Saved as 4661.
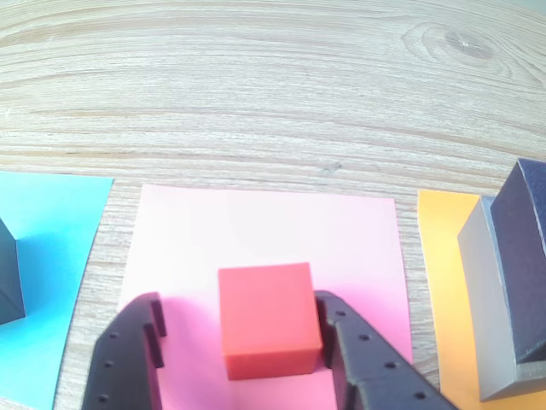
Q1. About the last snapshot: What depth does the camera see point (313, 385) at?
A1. around 12.0 cm

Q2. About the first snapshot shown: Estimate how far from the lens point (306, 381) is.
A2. around 12.1 cm

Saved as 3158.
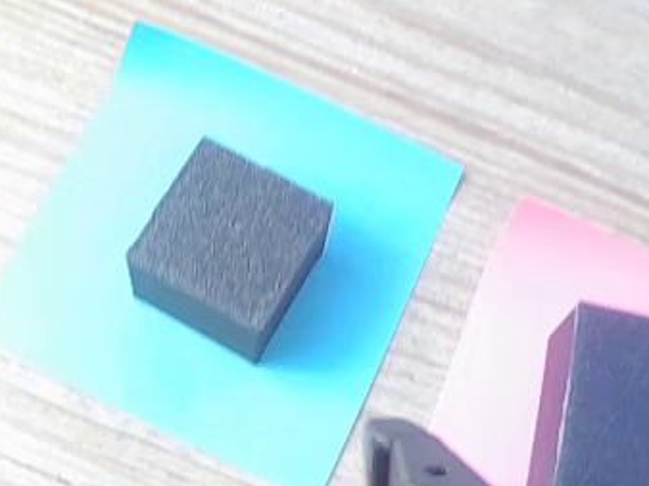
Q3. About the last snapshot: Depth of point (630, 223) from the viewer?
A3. around 34.3 cm

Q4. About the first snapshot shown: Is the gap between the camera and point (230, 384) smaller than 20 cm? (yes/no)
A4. yes

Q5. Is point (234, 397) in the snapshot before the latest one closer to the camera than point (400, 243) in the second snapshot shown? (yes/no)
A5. yes

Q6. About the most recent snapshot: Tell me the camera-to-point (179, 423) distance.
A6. around 30.2 cm

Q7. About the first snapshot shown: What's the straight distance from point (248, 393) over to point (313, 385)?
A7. around 2.2 cm

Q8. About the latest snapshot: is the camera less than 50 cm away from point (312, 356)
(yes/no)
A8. yes

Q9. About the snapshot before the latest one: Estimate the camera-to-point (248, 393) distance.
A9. around 11.8 cm

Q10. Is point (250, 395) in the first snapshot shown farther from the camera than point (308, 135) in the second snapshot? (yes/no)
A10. no

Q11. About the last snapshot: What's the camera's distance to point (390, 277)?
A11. around 32.9 cm

